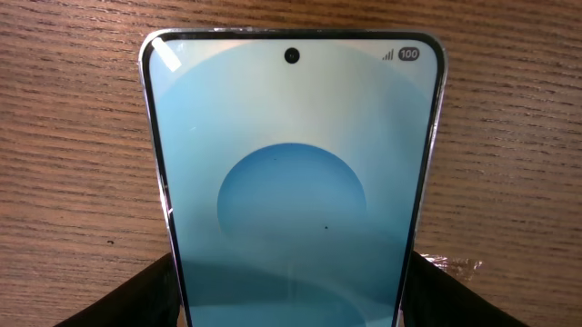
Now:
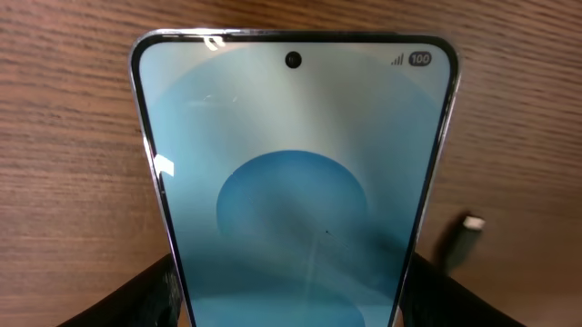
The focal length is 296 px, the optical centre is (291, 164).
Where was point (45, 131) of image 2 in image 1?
[23, 243]
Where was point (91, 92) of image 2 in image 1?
[63, 206]
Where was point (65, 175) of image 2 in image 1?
[43, 284]
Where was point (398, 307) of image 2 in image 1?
on the gripper
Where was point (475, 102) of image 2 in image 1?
[511, 203]
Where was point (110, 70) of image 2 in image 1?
[79, 185]
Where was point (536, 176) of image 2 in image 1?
out of view
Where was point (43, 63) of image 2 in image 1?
[19, 182]
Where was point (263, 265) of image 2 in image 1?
moved
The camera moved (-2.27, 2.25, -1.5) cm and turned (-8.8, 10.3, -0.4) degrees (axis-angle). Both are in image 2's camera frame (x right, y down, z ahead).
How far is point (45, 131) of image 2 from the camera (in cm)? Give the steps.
Same point in image 1: (23, 243)
Lens distortion: small
With the camera's turn undone = (23, 243) rotated by (8.8, -10.3, 0.4) degrees = (-83, 205)
Shift in x = -83 - 45 = -128 px
Pixels from centre = -83 - 291 = -374 px
Depth = (focal length * move right - pixels from centre * move ahead) / shift = (296 * (-2.27) - (-374) * (-1.5)) / (-128) = (-671.92 - 561) / (-128) = -1232.92 / (-128) = 9.6 cm
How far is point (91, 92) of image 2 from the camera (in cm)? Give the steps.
Same point in image 1: (63, 206)
Lens distortion: small
With the camera's turn undone = (63, 206) rotated by (8.8, -10.3, 0.4) degrees = (-33, 161)
Shift in x = -33 - 91 = -124 px
Pixels from centre = -33 - 291 = -324 px
Depth = (focal length * move right - pixels from centre * move ahead) / shift = (296 * (-2.27) - (-324) * (-1.5)) / (-124) = (-671.92 - 486) / (-124) = -1157.92 / (-124) = 9.3 cm
